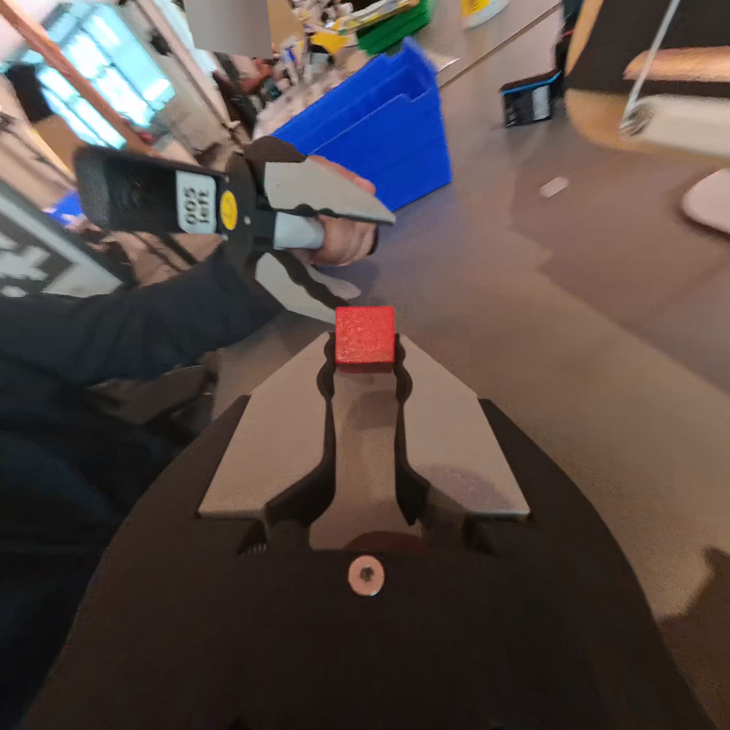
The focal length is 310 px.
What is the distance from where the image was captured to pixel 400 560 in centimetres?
5.2

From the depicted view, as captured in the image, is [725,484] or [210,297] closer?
[725,484]

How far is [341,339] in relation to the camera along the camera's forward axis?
0.127 metres

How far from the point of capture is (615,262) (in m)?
0.206

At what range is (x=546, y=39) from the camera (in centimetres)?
43.5

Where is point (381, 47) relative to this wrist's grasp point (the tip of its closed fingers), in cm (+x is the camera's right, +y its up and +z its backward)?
(4.7, 87.5, -70.6)

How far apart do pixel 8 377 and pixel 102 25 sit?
22.343ft

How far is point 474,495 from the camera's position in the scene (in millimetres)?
66

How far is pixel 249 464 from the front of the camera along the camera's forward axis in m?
0.072

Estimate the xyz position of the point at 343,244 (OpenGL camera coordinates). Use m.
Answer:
(-0.017, 0.095, -0.241)

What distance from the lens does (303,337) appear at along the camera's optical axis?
1.078ft

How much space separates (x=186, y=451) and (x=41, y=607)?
14.50 inches

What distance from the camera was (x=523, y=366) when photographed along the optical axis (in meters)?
0.198

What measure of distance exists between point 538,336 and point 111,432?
48.6 cm

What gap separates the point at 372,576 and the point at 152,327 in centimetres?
42.9

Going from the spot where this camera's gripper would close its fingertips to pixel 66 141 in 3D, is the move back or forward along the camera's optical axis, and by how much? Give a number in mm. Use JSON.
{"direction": "forward", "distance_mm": 1553}

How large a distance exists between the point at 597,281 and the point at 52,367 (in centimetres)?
54.2

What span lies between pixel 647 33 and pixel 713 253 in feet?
0.399

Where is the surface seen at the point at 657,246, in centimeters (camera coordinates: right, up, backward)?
(19.0, 7.7, -19.8)

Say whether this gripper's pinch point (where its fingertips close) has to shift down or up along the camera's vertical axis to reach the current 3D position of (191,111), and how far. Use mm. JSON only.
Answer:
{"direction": "up", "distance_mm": 4113}

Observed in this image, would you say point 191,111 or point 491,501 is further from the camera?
point 191,111

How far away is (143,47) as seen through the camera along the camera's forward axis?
4429 millimetres

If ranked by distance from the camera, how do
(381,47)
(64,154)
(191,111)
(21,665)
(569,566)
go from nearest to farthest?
(569,566)
(21,665)
(381,47)
(64,154)
(191,111)

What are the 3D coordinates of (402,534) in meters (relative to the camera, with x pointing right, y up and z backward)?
(0.022, -0.099, -0.179)

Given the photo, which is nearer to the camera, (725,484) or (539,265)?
(725,484)

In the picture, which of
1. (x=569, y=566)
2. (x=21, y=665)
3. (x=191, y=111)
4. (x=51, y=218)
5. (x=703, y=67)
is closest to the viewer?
(x=569, y=566)

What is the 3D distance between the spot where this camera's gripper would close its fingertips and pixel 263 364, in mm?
217
